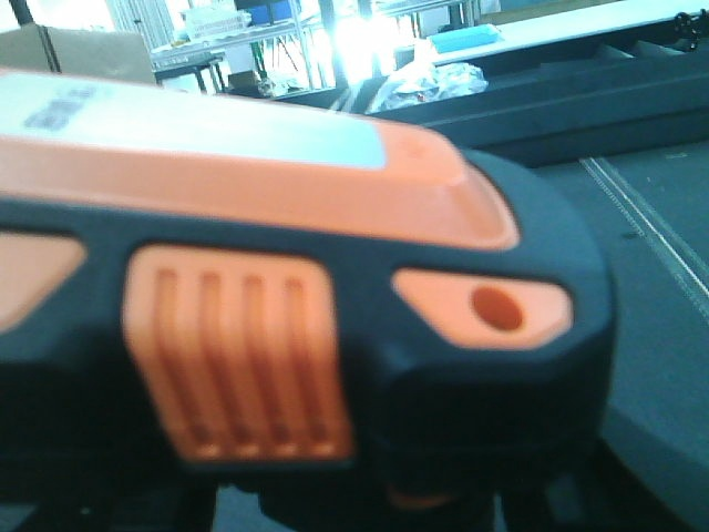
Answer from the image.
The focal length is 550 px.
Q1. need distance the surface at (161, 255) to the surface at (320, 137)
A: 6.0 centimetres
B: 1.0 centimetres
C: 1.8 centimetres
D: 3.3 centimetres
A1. D: 3.3 centimetres

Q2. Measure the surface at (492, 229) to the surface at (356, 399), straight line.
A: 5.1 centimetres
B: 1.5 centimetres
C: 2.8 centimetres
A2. C: 2.8 centimetres

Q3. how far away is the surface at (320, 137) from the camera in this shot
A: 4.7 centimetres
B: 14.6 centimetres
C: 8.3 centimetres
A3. C: 8.3 centimetres

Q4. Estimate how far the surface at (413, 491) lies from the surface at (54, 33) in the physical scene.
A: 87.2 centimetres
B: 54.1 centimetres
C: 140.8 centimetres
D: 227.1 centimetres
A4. A: 87.2 centimetres

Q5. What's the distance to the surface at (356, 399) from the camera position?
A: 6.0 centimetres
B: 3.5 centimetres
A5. A: 6.0 centimetres

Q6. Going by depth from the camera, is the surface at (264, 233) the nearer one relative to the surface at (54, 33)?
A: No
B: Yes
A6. B: Yes

